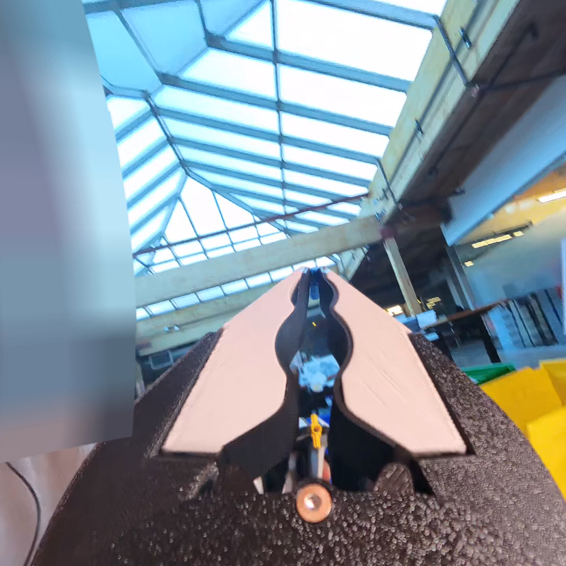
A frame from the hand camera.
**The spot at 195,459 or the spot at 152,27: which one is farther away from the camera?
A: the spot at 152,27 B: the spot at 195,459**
A

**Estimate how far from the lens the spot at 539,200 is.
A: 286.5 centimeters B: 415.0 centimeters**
B

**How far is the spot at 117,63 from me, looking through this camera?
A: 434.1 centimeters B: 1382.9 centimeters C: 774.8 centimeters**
A

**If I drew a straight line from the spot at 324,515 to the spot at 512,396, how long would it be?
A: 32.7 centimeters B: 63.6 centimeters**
B

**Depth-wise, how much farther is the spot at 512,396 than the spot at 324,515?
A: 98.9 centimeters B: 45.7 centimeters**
B

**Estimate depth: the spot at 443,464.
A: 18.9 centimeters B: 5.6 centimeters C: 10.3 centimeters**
B

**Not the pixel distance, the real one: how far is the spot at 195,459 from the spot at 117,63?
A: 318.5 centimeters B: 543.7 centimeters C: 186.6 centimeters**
B

